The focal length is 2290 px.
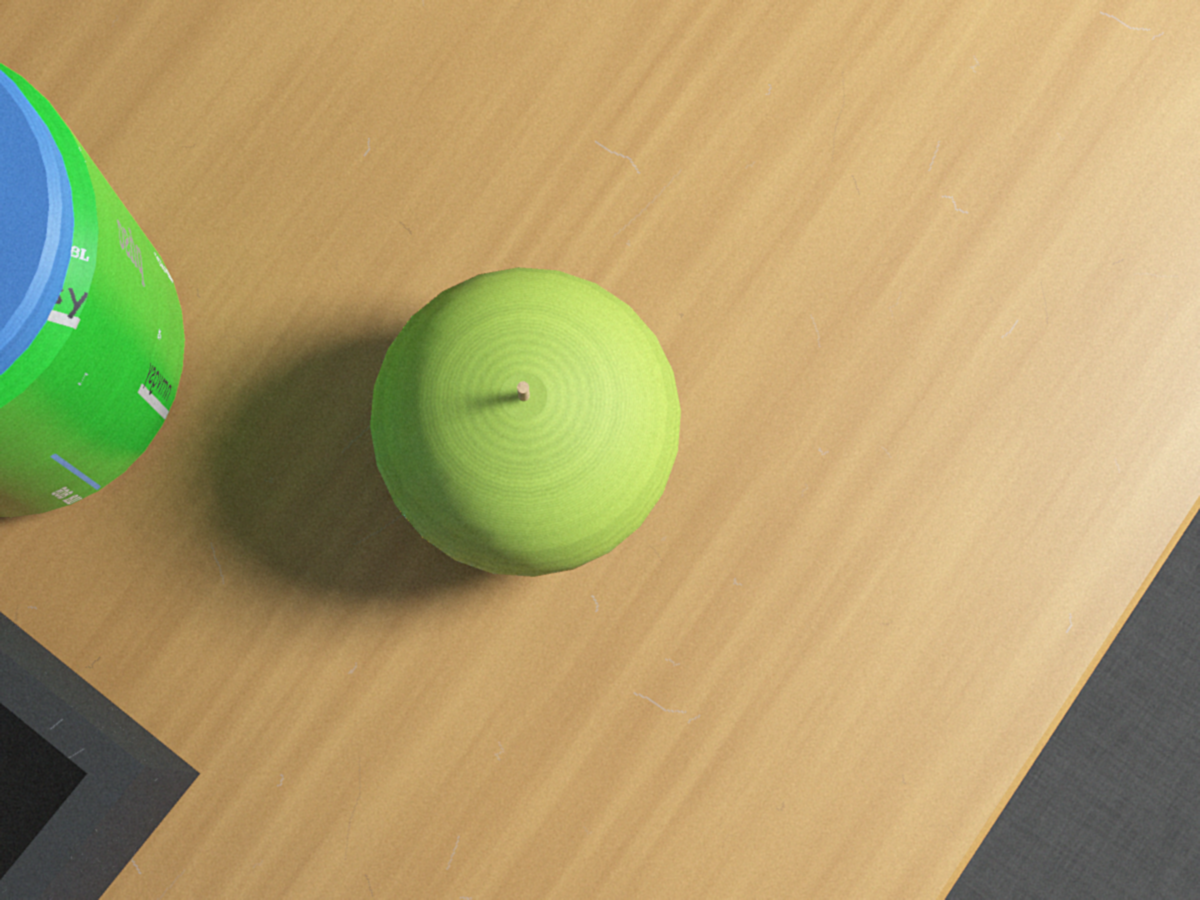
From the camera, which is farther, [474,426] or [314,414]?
[314,414]

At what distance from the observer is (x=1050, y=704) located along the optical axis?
0.557 metres

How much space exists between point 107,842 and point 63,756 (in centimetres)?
5.3

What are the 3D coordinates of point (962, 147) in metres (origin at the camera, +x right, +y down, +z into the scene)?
(0.092, -0.077, 0.579)

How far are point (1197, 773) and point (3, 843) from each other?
929mm

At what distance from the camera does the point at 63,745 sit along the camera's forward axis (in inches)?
18.77

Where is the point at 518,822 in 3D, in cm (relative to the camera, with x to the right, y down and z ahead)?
(-2.0, 9.0, 55.0)

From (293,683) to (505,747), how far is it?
0.176 ft

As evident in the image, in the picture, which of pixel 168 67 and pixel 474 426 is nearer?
pixel 474 426

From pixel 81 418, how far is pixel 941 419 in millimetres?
210

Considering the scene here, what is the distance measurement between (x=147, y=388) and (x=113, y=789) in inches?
3.95

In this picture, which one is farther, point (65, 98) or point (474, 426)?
point (65, 98)

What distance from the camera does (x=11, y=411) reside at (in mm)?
457

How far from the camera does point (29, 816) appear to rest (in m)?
0.545

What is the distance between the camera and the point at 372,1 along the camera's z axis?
1.910ft

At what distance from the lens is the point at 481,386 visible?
500 mm

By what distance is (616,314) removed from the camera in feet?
1.692

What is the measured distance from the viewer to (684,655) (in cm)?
55.7

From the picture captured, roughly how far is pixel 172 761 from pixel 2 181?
154 millimetres

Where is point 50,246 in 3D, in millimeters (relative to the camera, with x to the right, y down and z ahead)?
(-105, -39, 436)

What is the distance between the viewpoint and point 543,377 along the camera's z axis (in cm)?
50.0
